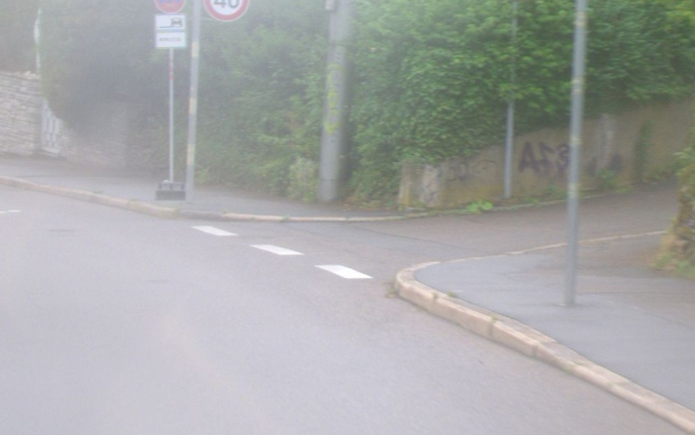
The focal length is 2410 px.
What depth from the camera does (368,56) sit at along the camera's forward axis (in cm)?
3129

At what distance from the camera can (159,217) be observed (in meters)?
29.6

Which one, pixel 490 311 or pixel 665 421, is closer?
pixel 665 421

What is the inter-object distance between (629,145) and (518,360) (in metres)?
16.1

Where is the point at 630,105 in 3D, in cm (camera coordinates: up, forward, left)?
(139, 3016, -355)

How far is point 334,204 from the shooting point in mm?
30787

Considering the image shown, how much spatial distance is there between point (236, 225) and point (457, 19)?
3.87 m

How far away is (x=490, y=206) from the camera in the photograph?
2899cm

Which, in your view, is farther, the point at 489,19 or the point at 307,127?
the point at 307,127

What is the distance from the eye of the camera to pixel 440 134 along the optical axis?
2935 centimetres

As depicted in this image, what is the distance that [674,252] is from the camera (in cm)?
2227

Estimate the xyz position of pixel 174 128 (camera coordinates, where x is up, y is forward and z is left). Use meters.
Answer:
(1.51, 40.91, 2.94)

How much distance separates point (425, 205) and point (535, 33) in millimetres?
2480

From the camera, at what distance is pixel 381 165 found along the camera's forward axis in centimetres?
3149

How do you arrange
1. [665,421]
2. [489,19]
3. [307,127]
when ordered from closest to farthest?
[665,421], [489,19], [307,127]

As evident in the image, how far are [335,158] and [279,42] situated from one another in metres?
3.75

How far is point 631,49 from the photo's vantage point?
29.8m

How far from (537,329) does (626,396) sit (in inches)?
111

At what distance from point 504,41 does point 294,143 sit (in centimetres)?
642

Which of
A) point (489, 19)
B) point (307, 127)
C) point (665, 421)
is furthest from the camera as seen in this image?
point (307, 127)

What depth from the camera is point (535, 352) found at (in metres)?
14.9

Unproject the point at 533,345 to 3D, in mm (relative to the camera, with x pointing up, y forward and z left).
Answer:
(-802, 15197, -1168)
